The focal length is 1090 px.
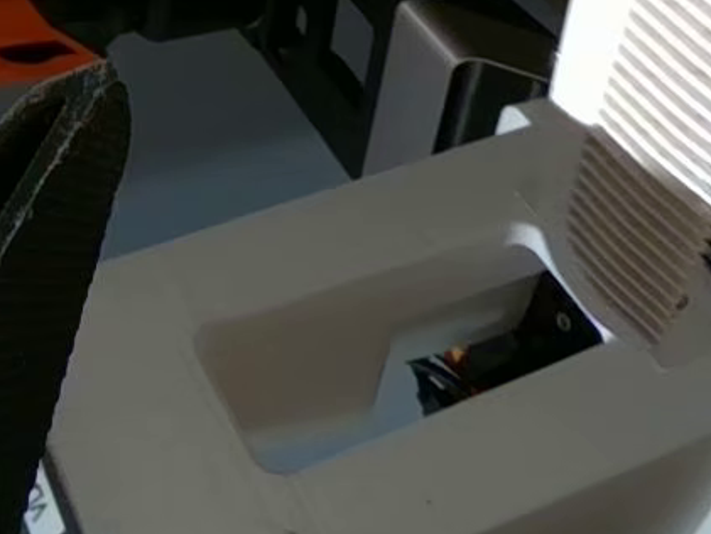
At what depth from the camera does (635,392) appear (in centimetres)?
37.5

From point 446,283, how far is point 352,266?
4.7 cm

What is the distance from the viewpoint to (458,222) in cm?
41.9

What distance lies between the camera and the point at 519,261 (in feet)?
1.43

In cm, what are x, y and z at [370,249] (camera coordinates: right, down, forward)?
(0.6, -0.8, 39.9)

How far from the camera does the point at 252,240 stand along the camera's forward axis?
386 millimetres

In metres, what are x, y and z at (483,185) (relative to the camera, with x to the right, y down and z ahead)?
(0.052, -0.034, 0.435)

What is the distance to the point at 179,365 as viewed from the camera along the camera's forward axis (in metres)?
0.35

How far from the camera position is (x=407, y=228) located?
410mm

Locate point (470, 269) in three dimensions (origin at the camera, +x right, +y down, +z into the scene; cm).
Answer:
(4.6, 0.0, 42.5)

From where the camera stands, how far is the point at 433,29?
0.51 meters

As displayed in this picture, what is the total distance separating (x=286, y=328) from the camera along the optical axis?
15.25 inches

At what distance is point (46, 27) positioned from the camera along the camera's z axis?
1.853ft
